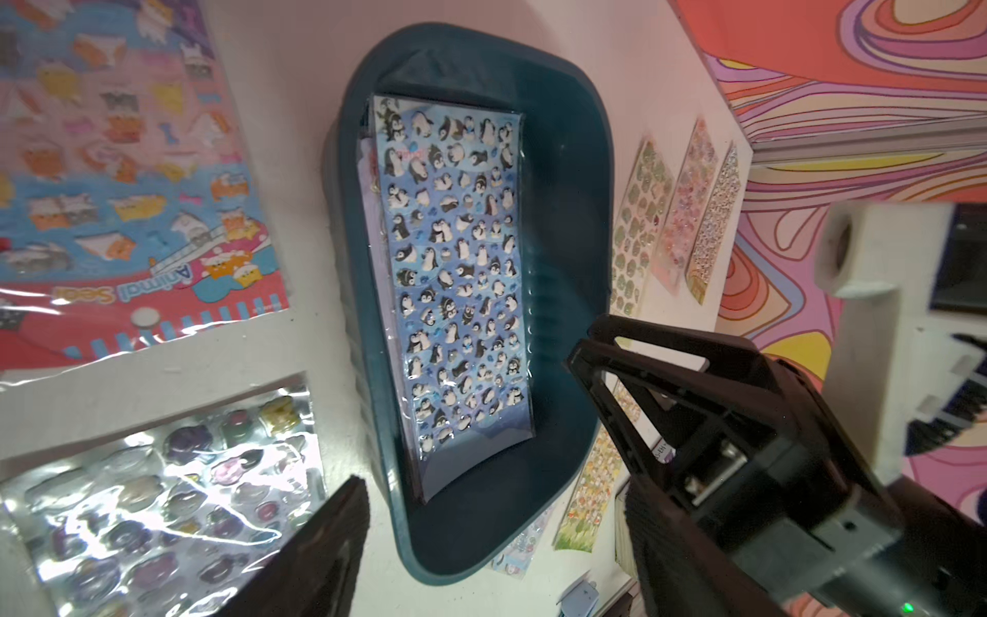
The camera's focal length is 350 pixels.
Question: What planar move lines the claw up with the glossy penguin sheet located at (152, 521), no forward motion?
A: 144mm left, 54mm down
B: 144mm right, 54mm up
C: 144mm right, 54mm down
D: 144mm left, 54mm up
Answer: A

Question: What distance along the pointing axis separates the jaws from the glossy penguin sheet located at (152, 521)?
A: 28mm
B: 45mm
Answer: A

